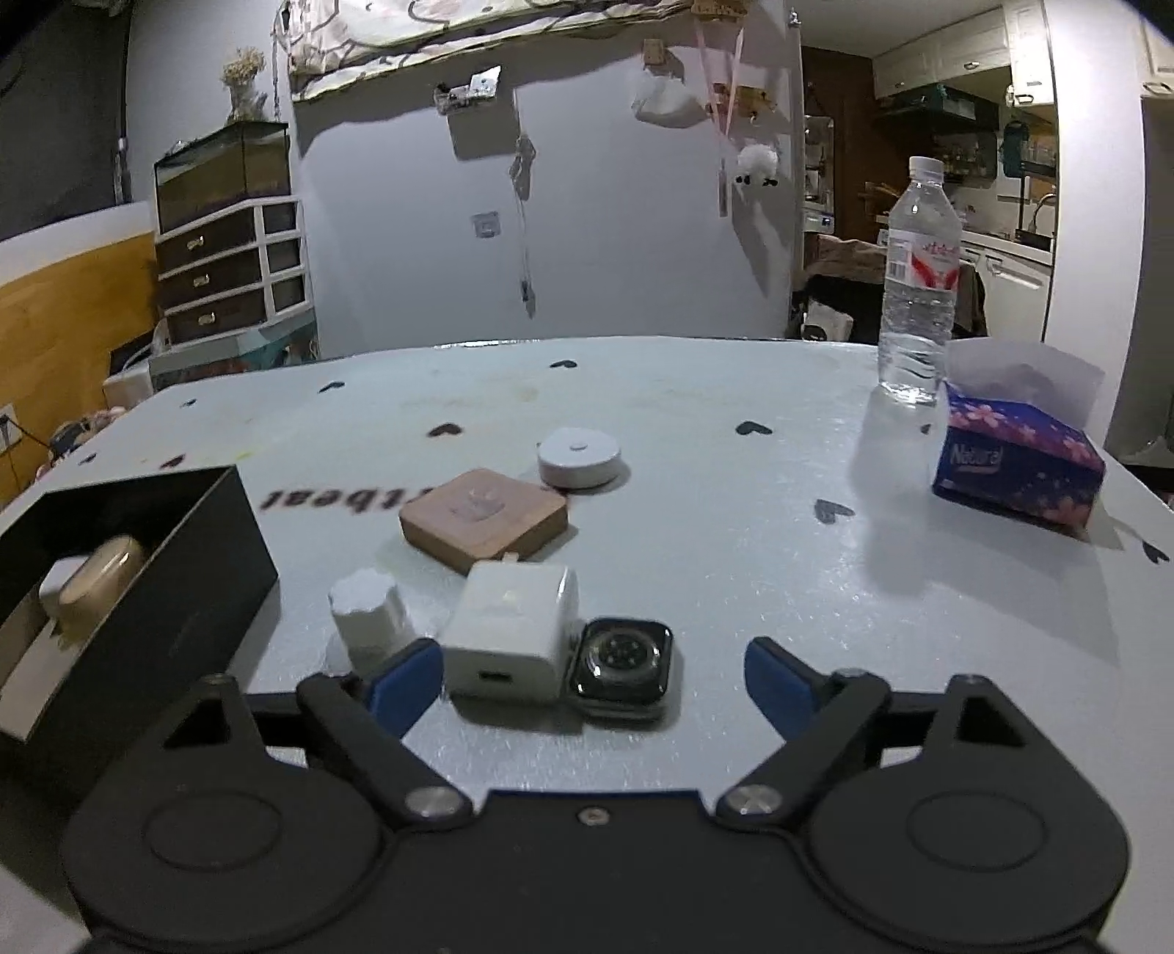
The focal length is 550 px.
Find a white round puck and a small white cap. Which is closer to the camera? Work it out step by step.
White round puck: at (580, 459), depth ≈ 31.6 cm
Small white cap: at (366, 608), depth ≈ 18.3 cm
Comparison: 18.3 < 31.6
Closer: small white cap
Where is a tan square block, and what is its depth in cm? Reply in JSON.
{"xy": [486, 516], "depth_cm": 26.9}
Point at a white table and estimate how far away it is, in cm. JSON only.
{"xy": [735, 529], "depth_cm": 27.4}
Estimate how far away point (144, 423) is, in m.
0.507
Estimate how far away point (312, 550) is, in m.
0.275
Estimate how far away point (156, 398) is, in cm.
59.7
